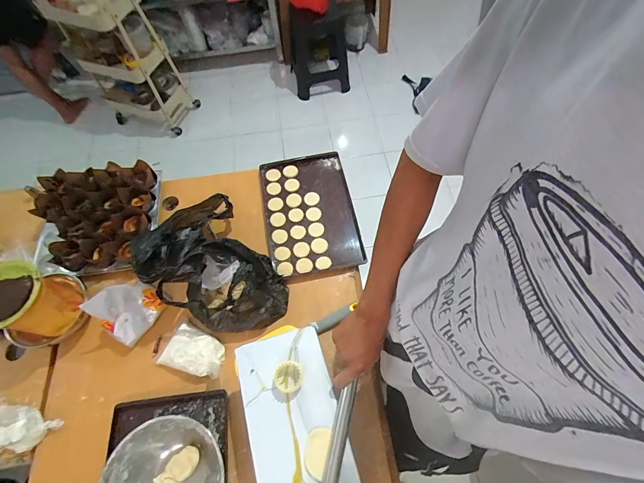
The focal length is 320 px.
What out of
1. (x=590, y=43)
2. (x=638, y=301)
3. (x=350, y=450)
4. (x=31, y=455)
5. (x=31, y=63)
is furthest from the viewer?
(x=31, y=63)

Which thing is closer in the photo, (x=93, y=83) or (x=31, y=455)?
(x=31, y=455)

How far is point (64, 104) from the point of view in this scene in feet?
5.736

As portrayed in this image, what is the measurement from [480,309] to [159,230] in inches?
29.65

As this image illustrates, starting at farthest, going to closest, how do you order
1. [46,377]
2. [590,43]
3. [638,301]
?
[46,377], [590,43], [638,301]

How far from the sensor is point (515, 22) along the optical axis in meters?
0.260

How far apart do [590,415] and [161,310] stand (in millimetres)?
785

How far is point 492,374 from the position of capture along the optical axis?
0.303 meters

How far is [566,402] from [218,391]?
0.635m

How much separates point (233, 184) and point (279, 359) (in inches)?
23.55

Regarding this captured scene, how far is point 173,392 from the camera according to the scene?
708 millimetres

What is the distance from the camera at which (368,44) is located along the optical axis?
2.428 m

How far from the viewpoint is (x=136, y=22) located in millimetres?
1496

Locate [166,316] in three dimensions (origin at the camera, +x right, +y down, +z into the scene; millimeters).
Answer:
(-374, 181, 767)

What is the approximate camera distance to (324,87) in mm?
2144

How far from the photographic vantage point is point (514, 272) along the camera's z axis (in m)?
0.264

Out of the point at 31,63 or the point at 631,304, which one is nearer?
the point at 631,304

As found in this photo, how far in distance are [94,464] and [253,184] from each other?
30.69 inches

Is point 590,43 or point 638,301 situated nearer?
point 638,301

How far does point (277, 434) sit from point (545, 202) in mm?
542

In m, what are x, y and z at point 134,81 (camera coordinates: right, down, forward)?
(-0.936, -0.801, 1.607)

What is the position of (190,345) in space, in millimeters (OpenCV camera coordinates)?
(-294, 232, 710)

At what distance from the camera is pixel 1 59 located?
154.7cm
